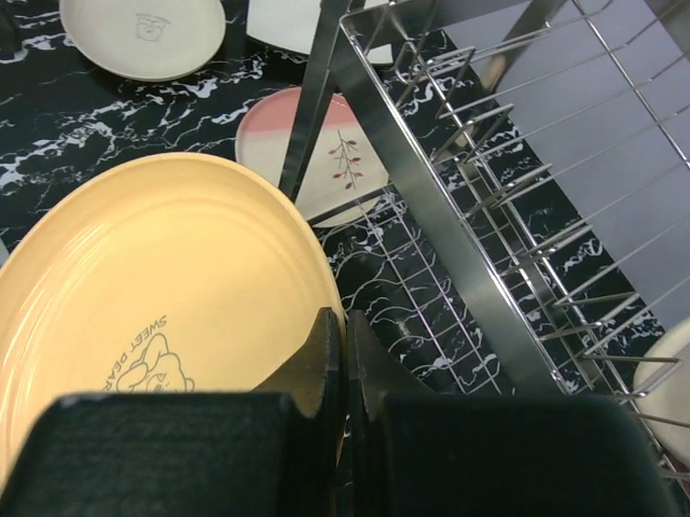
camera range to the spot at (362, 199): 56.7cm.
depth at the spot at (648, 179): 55.8cm.
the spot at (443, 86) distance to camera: 67.6cm.
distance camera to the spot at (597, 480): 3.0cm.
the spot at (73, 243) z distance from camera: 21.3cm.
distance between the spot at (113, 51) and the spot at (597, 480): 67.1cm.
